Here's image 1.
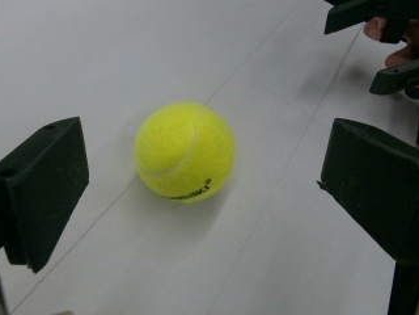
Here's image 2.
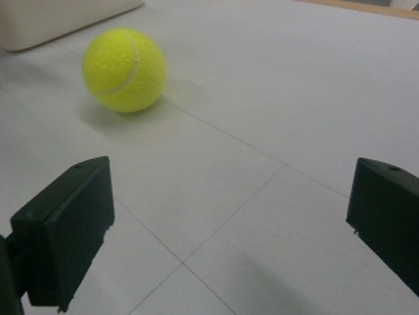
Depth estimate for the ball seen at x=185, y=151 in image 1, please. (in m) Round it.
0.16
